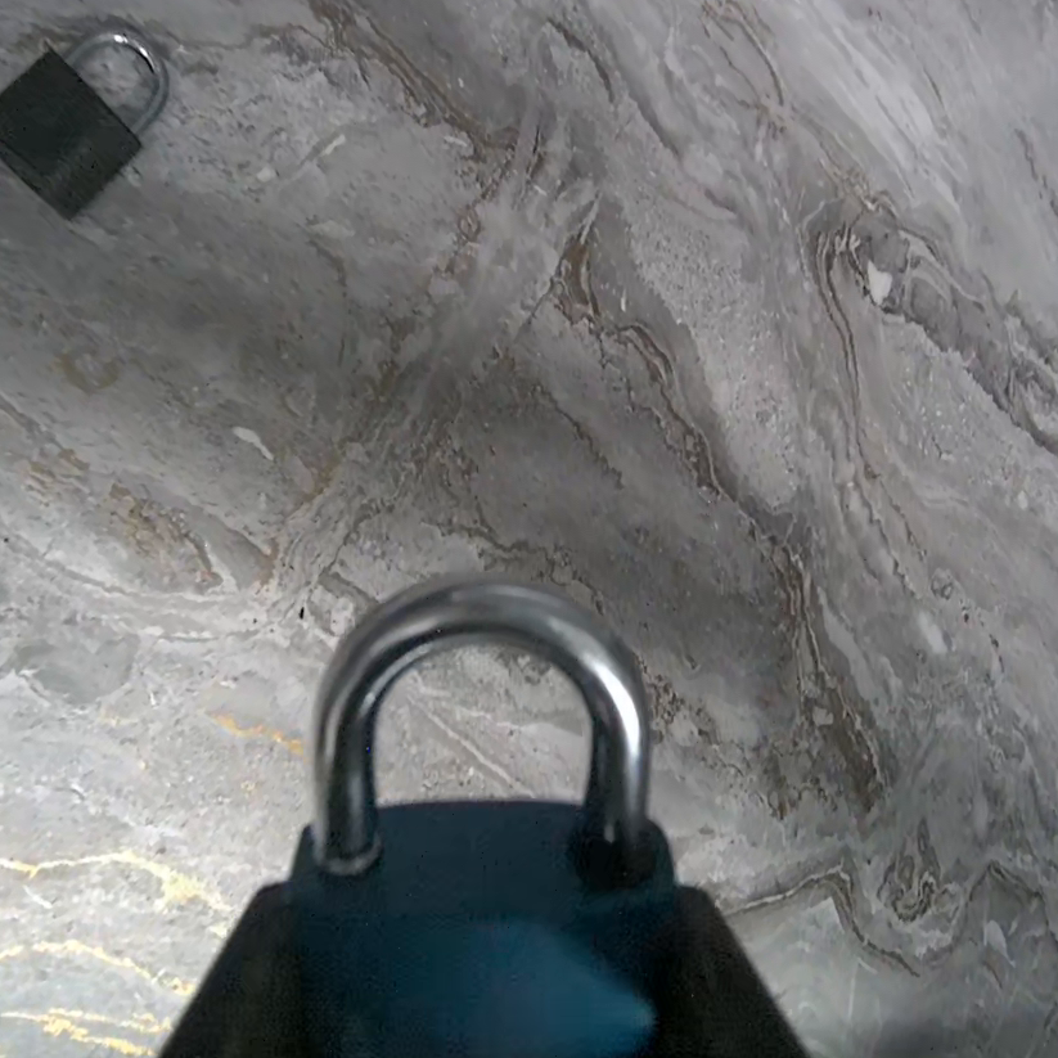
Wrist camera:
What horizontal direction, left or right, takes the black padlock located at <50, 127> to the silver shackle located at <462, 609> in this picture?

right

To drag the silver shackle across to the dark blue padlock located at <478, 915>, does it go up or down in the image?

down

In image coordinates, must the black padlock located at <50, 127> move up or down to reach the silver shackle?

down

